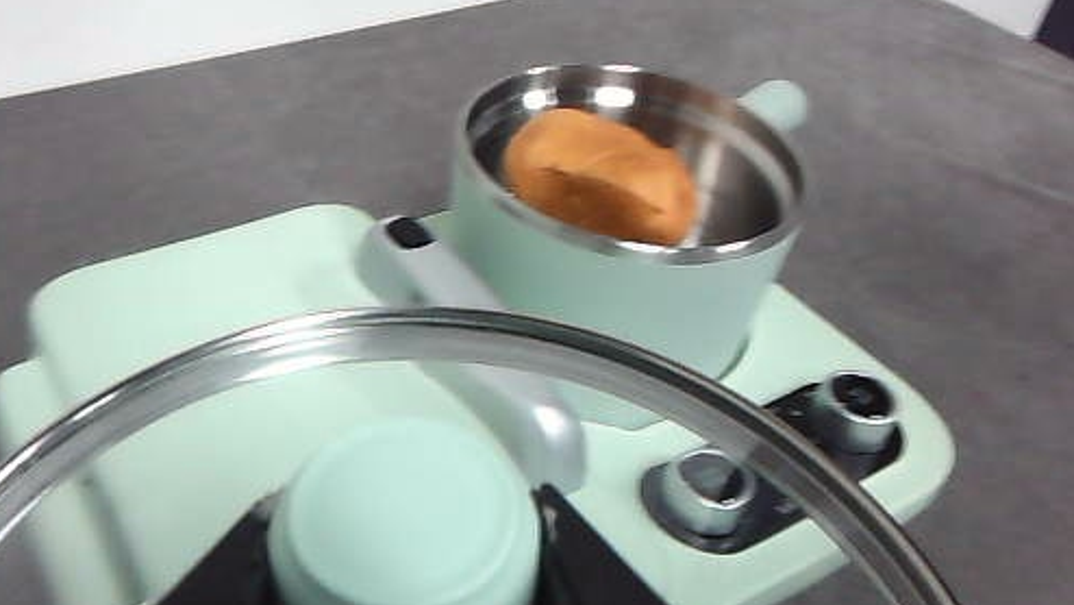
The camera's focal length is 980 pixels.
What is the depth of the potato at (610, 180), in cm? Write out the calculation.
Actual size ≈ 9.3 cm
Endpoints: (509, 142), (698, 213)
Apparent size = sqrt((698 - 509)^2 + (213 - 142)^2) = 202 px
Distance = focal length * actual size / apparent size = 980 * 9.3 / 202 = 45.1 cm
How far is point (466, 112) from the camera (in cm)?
46.2
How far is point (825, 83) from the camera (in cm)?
81.2
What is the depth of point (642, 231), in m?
0.440
